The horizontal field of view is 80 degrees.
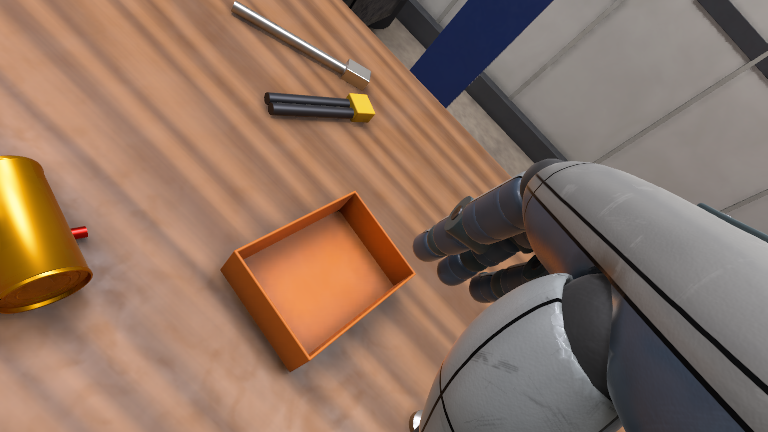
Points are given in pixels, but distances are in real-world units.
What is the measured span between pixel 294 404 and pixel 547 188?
38.3 cm

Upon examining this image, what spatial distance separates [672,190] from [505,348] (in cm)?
287.8

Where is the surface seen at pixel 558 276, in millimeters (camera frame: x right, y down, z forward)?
(32, 11, 85)

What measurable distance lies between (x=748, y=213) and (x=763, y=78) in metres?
0.71

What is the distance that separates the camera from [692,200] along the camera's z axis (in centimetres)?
248.1

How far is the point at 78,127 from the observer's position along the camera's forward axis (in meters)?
0.44

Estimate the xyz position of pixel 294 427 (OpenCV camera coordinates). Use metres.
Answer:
(-0.081, 0.191, 0.415)

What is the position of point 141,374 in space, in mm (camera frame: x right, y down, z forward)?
(-195, 127, 370)

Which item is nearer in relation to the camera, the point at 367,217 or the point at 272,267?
the point at 272,267

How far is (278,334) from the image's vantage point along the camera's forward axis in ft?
1.38

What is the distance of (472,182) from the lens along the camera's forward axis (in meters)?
0.76

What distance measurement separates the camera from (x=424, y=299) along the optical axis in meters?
0.57

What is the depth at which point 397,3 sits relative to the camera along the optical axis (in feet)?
7.18

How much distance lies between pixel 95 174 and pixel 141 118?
0.08 m

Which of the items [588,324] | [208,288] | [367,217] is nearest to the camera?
[588,324]

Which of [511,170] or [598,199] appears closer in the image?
[598,199]

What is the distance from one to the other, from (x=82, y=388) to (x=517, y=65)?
2.58m

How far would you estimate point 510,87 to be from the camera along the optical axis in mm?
2621

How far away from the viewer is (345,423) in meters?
0.44

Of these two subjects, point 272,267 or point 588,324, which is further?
point 272,267

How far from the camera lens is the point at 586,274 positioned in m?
0.09

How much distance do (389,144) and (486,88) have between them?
2109mm

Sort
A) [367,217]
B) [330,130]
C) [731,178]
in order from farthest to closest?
[731,178], [330,130], [367,217]
